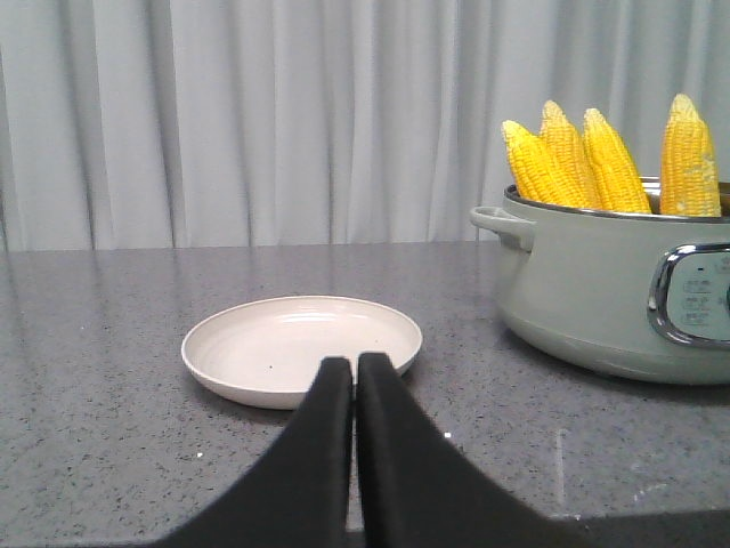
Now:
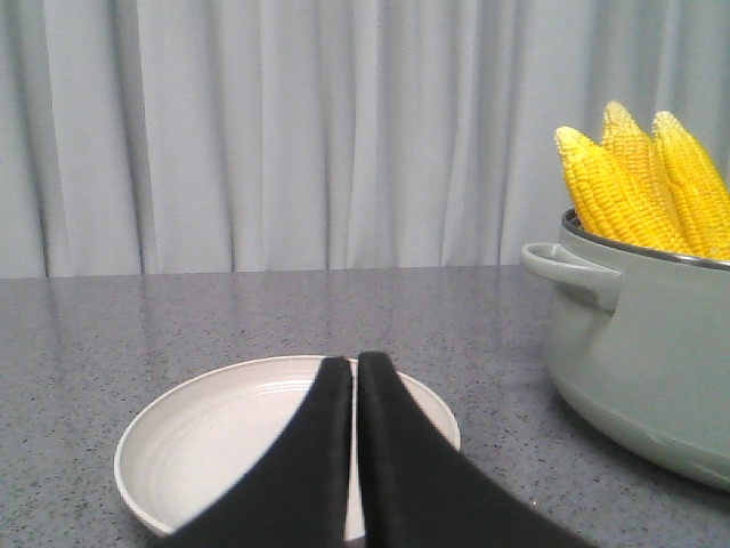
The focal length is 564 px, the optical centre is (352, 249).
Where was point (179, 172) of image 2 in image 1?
[205, 160]
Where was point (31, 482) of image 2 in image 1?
[118, 373]
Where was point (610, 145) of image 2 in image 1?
[545, 134]
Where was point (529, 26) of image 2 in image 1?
[501, 36]
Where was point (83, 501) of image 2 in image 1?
[158, 383]
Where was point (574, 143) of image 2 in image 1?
[514, 132]
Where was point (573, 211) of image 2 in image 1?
[515, 185]
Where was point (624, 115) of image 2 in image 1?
[556, 112]
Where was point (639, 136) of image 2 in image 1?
[567, 127]
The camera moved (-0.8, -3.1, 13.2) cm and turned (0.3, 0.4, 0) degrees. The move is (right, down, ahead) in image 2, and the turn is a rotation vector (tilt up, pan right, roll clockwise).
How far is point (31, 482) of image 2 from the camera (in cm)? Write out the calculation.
In image 1: (118, 373)
Lens distortion: small
Without the rotation = (118, 373) rotated by (-0.3, -0.4, 0) degrees = (113, 376)
Disparity in y = 376 - 482 = -106 px
Pixels from centre = 376 - 249 = 127 px
Depth = (focal length * move down - pixels from centre * move ahead) / disparity = (564 * (-3.1) - 127 * 13.2) / (-106) = (-1748.4 - 1676.4) / (-106) = -3424.8 / (-106) = 32.3 cm
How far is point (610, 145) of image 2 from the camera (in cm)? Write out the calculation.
In image 1: (545, 134)
Lens distortion: small
Without the rotation = (545, 134) rotated by (-0.3, -0.4, 0) degrees = (540, 137)
Disparity in x = 540 - 610 = -70 px
Pixels from centre = 540 - 352 = 188 px
Depth = (focal length * move right - pixels from centre * move ahead) / disparity = (564 * (-0.8) - 188 * 13.2) / (-70) = (-451.2 - 2481.6) / (-70) = -2932.8 / (-70) = 41.9 cm
